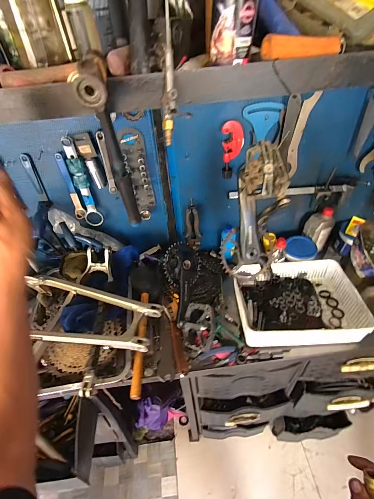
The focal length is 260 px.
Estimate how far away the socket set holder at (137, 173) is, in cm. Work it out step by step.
Edges: (125, 128), (150, 219)
Actual span parallel to the image plane ≈ 26.5 cm
Span in pixels = sqrt((150 - 125)^2 + (219 - 128)^2) = 94 px
Distance from the camera = focal length * actual span / span in pixels = 260 * 26.5 / 94 = 73.3 cm
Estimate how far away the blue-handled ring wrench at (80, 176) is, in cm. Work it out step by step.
Edges: (67, 136), (97, 227)
Actual span parallel to the image plane ≈ 27.0 cm
Span in pixels = sqrt((97 - 67)^2 + (227 - 136)^2) = 96 px
Distance from the camera = focal length * actual span / span in pixels = 260 * 27.0 / 96 = 73.1 cm
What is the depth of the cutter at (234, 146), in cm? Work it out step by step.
Edges: (228, 120), (230, 179)
Actual span parallel to the image plane ≈ 15.9 cm
Span in pixels = sqrt((230 - 228)^2 + (179 - 120)^2) = 59 px
Distance from the camera = focal length * actual span / span in pixels = 260 * 15.9 / 59 = 70.1 cm
